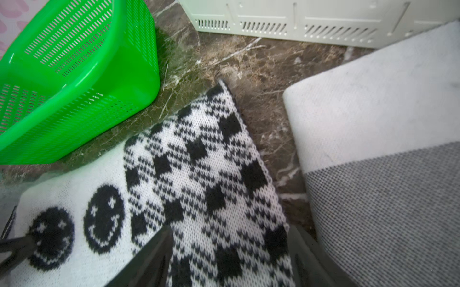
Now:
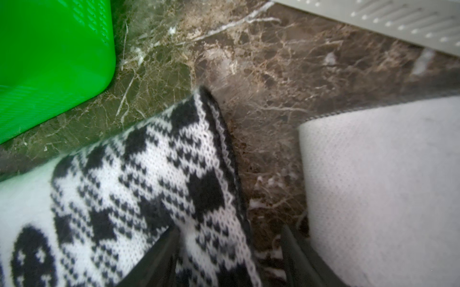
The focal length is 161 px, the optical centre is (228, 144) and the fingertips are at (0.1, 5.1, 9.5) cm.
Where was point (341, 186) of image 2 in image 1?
[308, 115]
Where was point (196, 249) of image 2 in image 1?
[226, 162]
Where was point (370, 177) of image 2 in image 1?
[324, 107]
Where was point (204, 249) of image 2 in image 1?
[231, 159]
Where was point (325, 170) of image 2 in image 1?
[299, 109]
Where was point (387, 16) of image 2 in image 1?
[322, 33]
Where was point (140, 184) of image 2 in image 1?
[187, 132]
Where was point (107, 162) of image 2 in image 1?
[165, 127]
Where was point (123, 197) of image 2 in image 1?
[176, 143]
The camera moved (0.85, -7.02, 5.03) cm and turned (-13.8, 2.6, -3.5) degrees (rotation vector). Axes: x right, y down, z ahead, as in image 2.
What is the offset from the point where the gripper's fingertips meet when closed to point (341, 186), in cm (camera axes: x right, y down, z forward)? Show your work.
Same point in image 1: (308, 115)
Lens distortion: small
Corrected for the turn = (308, 115) rotated by (13.8, -2.6, 3.5) degrees = (307, 79)
Parallax in y = 79 - 186 = -107 px
Pixels from centre = 79 - 144 = -65 px
Depth = (focal length × move down - pixels from centre × move ahead) / parallax = (161 × (-7.02) - (-65) × 5.03) / (-107) = (-1130.22 - (-326.95)) / (-107) = -803.27 / (-107) = 7.5 cm
Right of the camera ≈ 5.3 cm
Down from the camera ≈ 1.8 cm
From the fingertips = (right, down, depth) - fingertips = (5.3, 1.8, 7.5) - (0.1, 5.1, 9.5) = (5.2, -3.3, -2.0) cm
Between the fingers? no
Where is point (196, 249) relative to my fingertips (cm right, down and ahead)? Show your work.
Same point in image 1: (226, 162)
Lens distortion: small
Corrected for the turn = (226, 162) rotated by (13.8, -2.6, 3.5) degrees = (219, 123)
Parallax in y = 123 - 249 = -126 px
Pixels from centre = 123 - 144 = -21 px
Depth = (focal length × move down - pixels from centre × move ahead) / parallax = (161 × (-7.02) - (-21) × 5.03) / (-126) = (-1130.22 - (-105.63)) / (-126) = -1024.59 / (-126) = 8.1 cm
Right of the camera ≈ -1.6 cm
Down from the camera ≈ 5.0 cm
From the fingertips = (right, down, depth) - fingertips = (-1.6, 5.0, 8.1) - (0.1, 5.1, 9.5) = (-1.7, -0.1, -1.4) cm
Between the fingers? yes
